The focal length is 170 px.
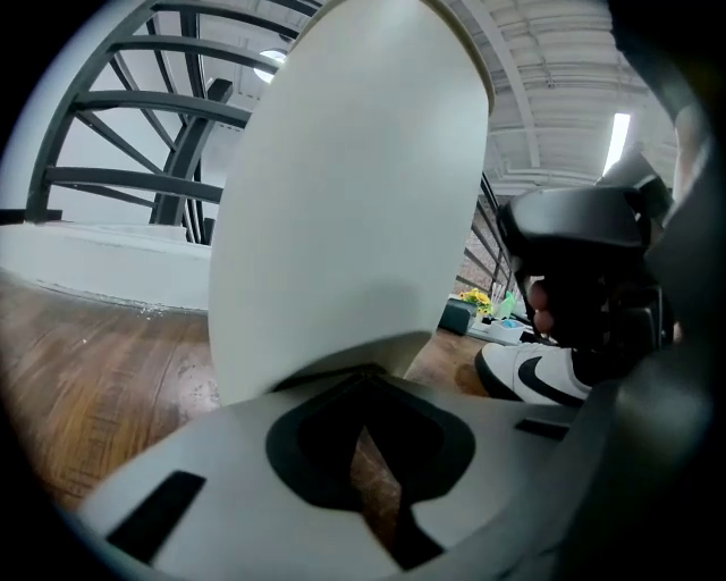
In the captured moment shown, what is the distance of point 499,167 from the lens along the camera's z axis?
268.5cm

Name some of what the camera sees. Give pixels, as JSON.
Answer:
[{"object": "bin wall", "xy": [352, 205]}]

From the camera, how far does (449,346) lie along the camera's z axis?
423 millimetres

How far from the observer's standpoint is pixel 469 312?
547 mm

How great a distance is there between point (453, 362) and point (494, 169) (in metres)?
4.70

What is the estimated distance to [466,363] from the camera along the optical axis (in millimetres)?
328

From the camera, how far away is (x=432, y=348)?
38.0cm

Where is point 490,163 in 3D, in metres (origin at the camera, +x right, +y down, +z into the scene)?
(2.840, -2.757, 2.797)

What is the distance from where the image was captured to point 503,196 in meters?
3.10

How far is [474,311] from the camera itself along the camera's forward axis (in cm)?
63.6

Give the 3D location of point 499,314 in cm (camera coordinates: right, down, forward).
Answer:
(98.2, 20.0, 103.5)

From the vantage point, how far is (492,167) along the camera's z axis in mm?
2829
